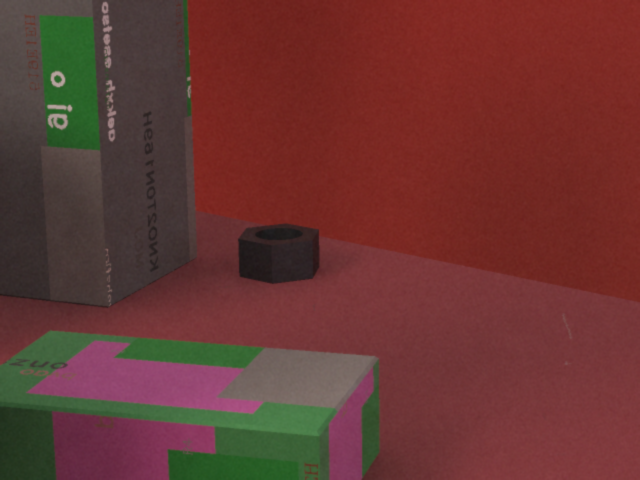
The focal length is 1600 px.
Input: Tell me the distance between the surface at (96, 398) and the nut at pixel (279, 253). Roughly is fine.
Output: 181 millimeters.
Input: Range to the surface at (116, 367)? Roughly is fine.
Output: 384 millimeters.
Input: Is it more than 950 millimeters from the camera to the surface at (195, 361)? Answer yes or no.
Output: No.
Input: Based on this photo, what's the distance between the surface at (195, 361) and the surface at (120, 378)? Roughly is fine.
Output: 20 millimeters.
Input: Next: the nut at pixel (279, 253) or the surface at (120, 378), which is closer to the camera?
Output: The surface at (120, 378).
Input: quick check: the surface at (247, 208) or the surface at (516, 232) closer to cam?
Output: The surface at (516, 232).
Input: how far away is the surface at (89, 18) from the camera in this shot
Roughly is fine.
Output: 493 millimeters.
